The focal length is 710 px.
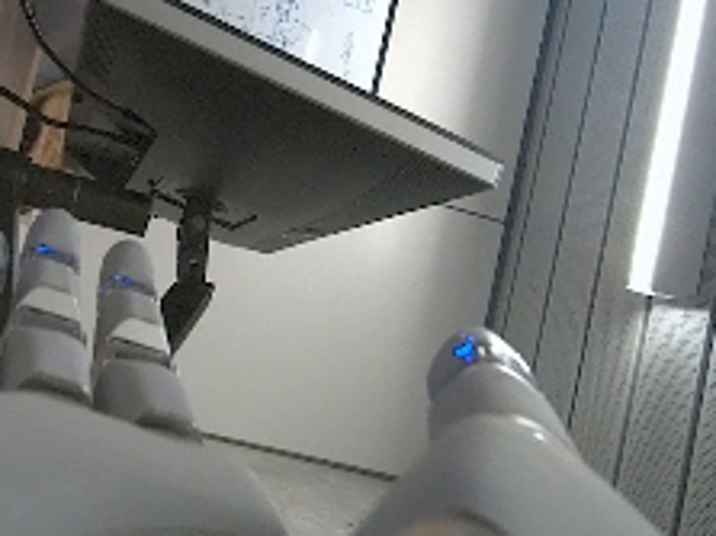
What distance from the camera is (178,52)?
1.800 feet

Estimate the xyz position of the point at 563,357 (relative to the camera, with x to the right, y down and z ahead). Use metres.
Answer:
(0.566, 0.236, 2.310)

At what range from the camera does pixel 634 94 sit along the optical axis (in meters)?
2.265

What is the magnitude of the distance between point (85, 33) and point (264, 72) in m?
0.156

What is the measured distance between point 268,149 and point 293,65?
108mm

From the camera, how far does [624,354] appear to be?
2115 mm

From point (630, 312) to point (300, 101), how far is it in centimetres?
172.7

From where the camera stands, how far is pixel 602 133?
7.719ft

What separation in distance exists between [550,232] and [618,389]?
0.543 metres

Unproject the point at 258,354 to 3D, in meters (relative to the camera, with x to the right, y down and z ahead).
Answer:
(-0.352, 0.268, 2.402)

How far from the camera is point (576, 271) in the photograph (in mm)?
2340

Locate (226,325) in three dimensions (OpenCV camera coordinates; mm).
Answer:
(-454, 177, 2354)

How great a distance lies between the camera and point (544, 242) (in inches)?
97.97

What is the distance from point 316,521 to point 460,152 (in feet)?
4.785

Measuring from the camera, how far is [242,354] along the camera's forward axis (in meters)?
2.380

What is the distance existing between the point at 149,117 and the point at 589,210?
6.175 ft

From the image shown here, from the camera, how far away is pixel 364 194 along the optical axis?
70.8 centimetres

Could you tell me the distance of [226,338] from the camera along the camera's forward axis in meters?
2.357
